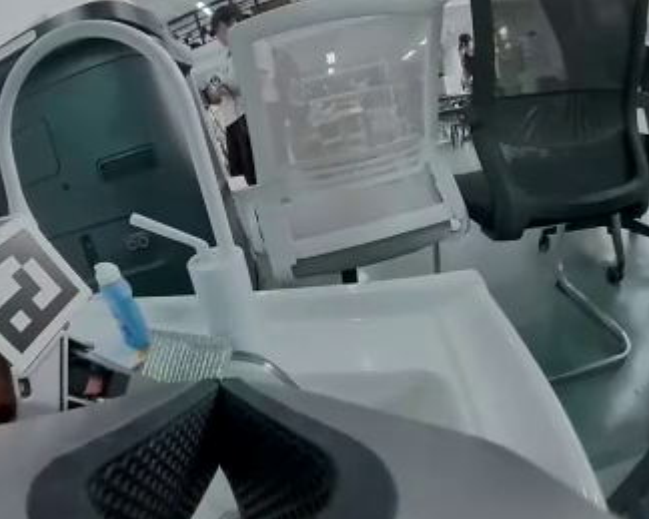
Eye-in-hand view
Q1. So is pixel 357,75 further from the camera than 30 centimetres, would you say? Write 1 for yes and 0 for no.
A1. 1

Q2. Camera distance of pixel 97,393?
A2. 14.8 centimetres.

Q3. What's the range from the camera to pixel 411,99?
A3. 63.2 centimetres.

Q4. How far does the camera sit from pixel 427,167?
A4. 73.4 centimetres.

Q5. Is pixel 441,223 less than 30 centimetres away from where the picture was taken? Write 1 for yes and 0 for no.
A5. 0

